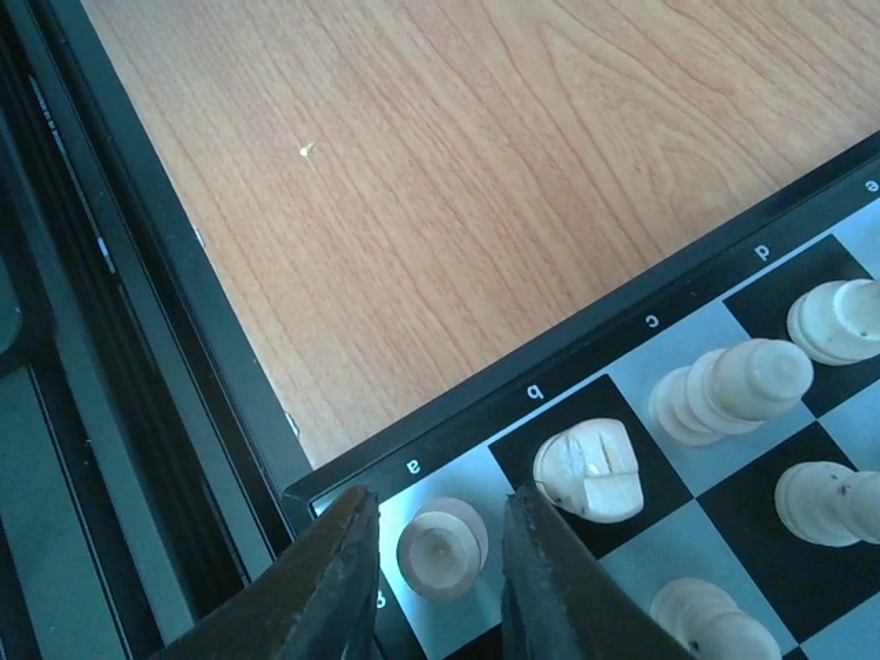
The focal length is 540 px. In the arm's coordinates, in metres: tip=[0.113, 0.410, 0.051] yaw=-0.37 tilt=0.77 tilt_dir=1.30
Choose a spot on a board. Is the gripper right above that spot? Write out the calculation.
Board: pixel (707, 523)
Going straight down, the gripper lands at: (449, 519)
Offset right in the image ≈ 0.052 m
Offset up in the image ≈ -0.001 m
Image right, in the arm's axes = (cos(yaw), sin(yaw)) = (cos(-0.37), sin(-0.37)) = (0.932, -0.362)
Image up, in the arm's axes = (-sin(yaw), cos(yaw)) = (0.362, 0.932)
Move = offset right × image right + offset up × image up = 0.052 × (0.932, -0.362) + (-0.001) × (0.362, 0.932) = (0.048, -0.020) m
Goal = tip + move = (0.113, 0.410) + (0.048, -0.020) = (0.161, 0.390) m
Length of the move = √(0.048² + (-0.020)²) = 0.052 m
Lined up (within 0.02 m)? 0.052 ≥ 0.02, so no
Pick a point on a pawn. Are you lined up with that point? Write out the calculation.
Pawn: pixel (827, 502)
Going straight down, the gripper lands at: (449, 519)
Offset right in the image ≈ 0.069 m
Offset up in the image ≈ 0.003 m
Image right, in the arm's axes = (cos(yaw), sin(yaw)) = (cos(-0.37), sin(-0.37)) = (0.932, -0.362)
Image up, in the arm's axes = (-sin(yaw), cos(yaw)) = (0.362, 0.932)
Move = offset right × image right + offset up × image up = 0.069 × (0.932, -0.362) + 0.003 × (0.362, 0.932) = (0.065, -0.022) m
Goal = tip + move = (0.113, 0.410) + (0.065, -0.022) = (0.178, 0.388) m
Length of the move = √(0.065² + (-0.022)²) = 0.069 m
Lined up (within 0.02 m)? 0.069 ≥ 0.02, so no
